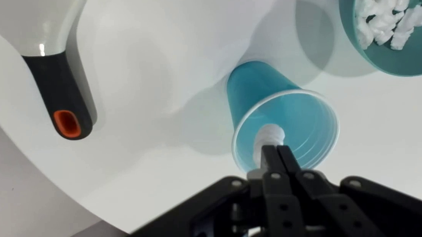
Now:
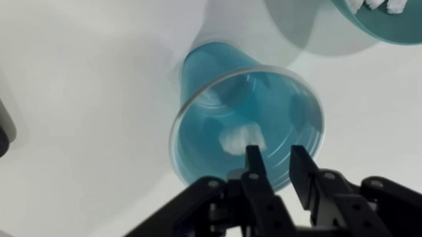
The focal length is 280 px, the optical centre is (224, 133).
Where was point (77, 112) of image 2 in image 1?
[144, 106]
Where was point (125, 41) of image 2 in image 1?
[189, 55]
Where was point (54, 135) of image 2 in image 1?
[124, 123]
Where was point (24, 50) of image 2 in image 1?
[115, 58]
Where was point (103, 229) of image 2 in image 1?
[146, 202]
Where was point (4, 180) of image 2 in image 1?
[79, 155]
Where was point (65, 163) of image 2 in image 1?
[127, 146]
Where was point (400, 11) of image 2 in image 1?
[400, 48]
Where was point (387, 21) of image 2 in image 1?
[390, 55]
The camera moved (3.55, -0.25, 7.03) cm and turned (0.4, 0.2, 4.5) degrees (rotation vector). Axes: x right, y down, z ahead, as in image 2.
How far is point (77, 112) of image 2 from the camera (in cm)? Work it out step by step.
Same point in image 1: (144, 106)
Lens distortion: small
Corrected for the turn = (144, 106) rotated by (-0.4, -0.2, -4.5) degrees = (141, 114)
Parallax in x = 141 − 77 = 64 px
Pixels from centre = 141 − 224 = -83 px
Depth = (focal length × move right − pixels from centre × move ahead) / parallax = (280 × 3.55 − (-83) × 7.03) / 64 = (994 − (-583.49)) / 64 = 1577.49 / 64 = 24.6 cm
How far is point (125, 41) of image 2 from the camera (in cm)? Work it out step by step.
Same point in image 1: (189, 55)
Lens distortion: small
Corrected for the turn = (189, 55) rotated by (-0.4, -0.2, -4.5) degrees = (182, 60)
Parallax in x = 182 − 125 = 57 px
Pixels from centre = 182 − 224 = -42 px
Depth = (focal length × move right − pixels from centre × move ahead) / parallax = (280 × 3.55 − (-42) × 7.03) / 57 = (994 − (-295.26)) / 57 = 1289.26 / 57 = 22.6 cm
